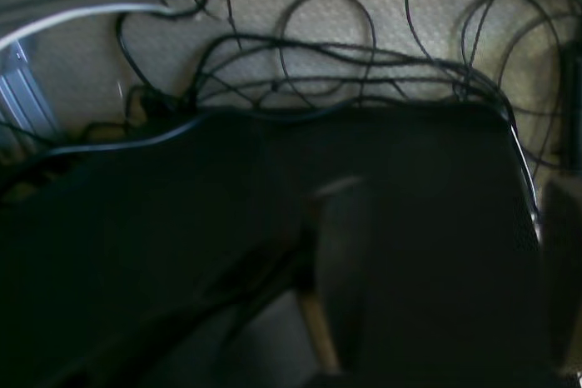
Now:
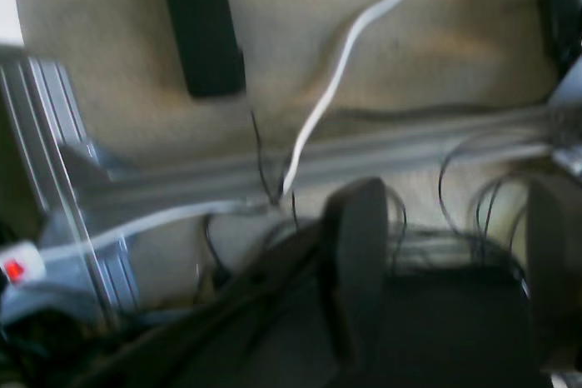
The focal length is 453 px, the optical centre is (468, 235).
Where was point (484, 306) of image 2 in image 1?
[465, 156]
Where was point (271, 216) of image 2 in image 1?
[201, 21]
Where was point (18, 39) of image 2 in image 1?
out of view
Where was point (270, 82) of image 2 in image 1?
out of view
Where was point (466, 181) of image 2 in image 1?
out of view
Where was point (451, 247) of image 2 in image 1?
[429, 80]
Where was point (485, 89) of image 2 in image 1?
out of view
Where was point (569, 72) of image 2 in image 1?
out of view
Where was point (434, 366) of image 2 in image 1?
[405, 229]
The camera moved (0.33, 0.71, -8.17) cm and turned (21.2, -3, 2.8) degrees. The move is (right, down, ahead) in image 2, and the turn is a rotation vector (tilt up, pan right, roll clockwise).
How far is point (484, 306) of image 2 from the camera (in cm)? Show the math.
Match in image 1: (465, 156)
Lens distortion: small
With the camera's turn undone = (465, 156) rotated by (-21.2, 3, -2.8) degrees = (489, 325)
Disparity in y = 325 − 306 = 19 px
Pixels from centre = 325 − 235 = 90 px
Depth = (focal length × move down − pixels from centre × move ahead) ÷ disparity = (453 × 0.71 − 90 × (-8.17)) ÷ 19 = (321.63 − (-735.3)) ÷ 19 = 1056.93 ÷ 19 = 55.6 cm
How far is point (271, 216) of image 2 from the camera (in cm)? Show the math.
Match in image 1: (201, 21)
Lens distortion: small
With the camera's turn undone = (201, 21) rotated by (-21.2, 3, -2.8) degrees = (249, 216)
Disparity in x = 249 − 271 = -22 px
Pixels from centre = 249 − 468 = -219 px
Depth = (focal length × move right − pixels from centre × move ahead) ÷ disparity = (453 × 0.33 − (-219) × (-8.17)) ÷ (-22) = (149.49 − 1789.23) ÷ (-22) = -1639.74 ÷ (-22) = 74.5 cm
